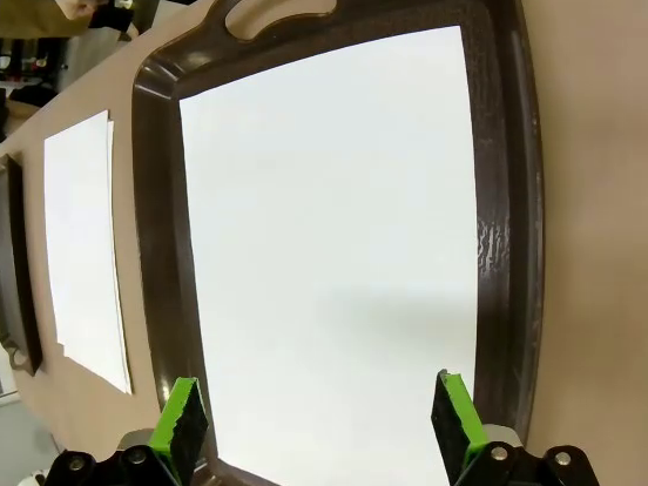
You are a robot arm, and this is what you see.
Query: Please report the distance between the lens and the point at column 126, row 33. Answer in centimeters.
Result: Roughly 182.9 centimeters from the viewpoint.
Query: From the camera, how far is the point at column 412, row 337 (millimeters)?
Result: 219 millimeters, roughly.
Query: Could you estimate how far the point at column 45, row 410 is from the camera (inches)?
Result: Roughly 26.4 inches from the viewpoint.
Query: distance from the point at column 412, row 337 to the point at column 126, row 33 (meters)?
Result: Straight line: 2.236 meters.
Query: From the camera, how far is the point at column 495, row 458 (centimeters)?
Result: Maybe 8.5 centimeters.
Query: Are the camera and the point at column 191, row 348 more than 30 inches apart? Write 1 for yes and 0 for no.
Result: 0
